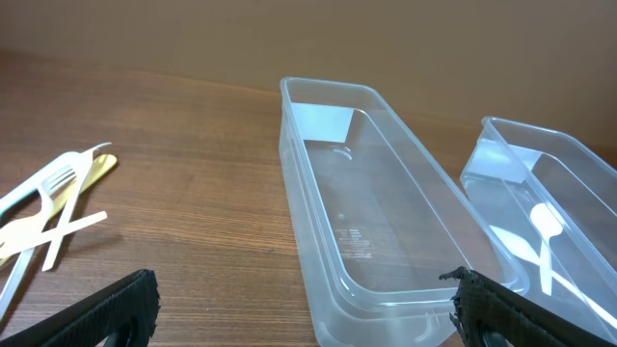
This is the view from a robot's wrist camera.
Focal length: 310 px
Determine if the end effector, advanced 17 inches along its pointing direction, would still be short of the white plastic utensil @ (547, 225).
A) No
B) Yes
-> A
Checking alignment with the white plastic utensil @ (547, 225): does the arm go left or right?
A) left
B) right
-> B
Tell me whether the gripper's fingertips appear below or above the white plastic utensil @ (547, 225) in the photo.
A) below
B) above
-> A
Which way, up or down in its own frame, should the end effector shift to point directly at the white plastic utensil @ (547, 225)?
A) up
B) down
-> B
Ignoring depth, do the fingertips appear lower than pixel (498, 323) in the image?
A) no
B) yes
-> A
